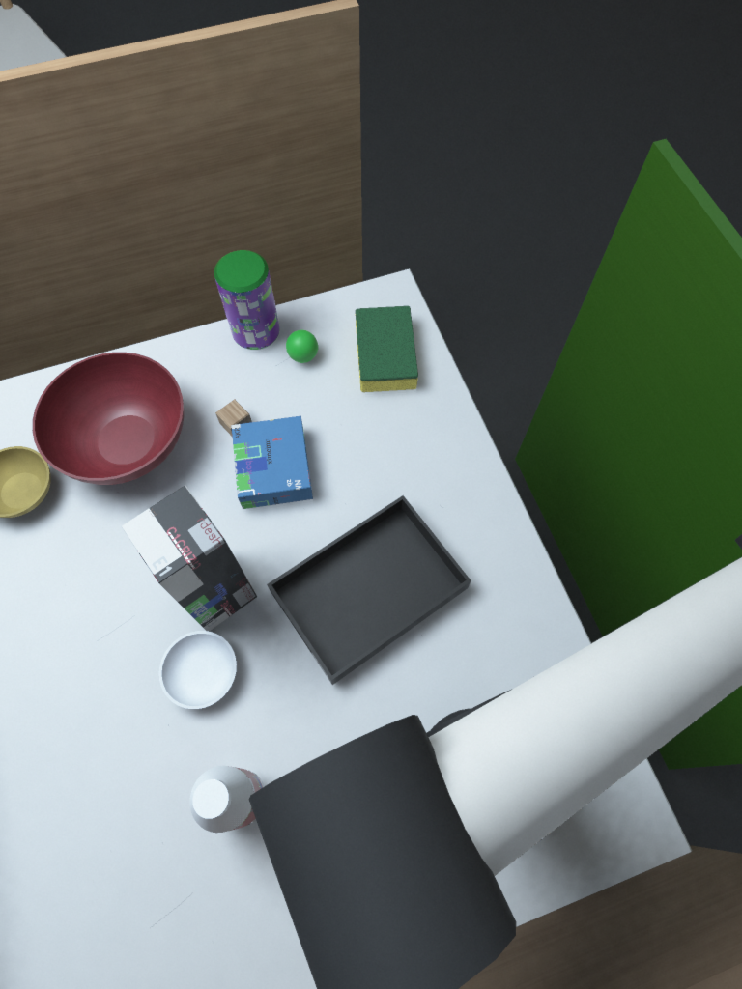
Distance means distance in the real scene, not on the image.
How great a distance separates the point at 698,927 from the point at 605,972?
0.074 metres

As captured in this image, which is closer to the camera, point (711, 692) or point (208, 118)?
point (711, 692)

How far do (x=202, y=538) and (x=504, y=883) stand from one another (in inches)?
17.54

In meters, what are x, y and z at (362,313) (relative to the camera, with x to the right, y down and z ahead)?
(-0.011, -0.243, 0.895)

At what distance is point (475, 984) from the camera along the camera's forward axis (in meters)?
0.521

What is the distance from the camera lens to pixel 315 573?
2.549 feet

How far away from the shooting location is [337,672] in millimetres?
704

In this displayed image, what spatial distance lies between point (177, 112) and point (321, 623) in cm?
71.3

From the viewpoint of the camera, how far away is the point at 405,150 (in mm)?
2293

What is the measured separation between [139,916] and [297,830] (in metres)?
0.487

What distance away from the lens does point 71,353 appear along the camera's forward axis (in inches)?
48.54

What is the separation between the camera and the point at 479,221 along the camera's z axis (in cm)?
215.9

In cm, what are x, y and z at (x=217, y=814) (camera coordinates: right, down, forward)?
(-12.7, 26.6, 55.4)

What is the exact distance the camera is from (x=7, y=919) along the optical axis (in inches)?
25.12

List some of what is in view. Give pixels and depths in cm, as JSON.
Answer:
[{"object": "sponge", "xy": [385, 349], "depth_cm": 87.1}, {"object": "bottle", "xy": [224, 798], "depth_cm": 55.9}]

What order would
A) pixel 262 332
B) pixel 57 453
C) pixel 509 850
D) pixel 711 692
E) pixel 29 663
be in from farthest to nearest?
pixel 262 332, pixel 57 453, pixel 29 663, pixel 711 692, pixel 509 850

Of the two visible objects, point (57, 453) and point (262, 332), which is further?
point (262, 332)

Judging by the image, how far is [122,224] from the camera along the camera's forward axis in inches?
40.57
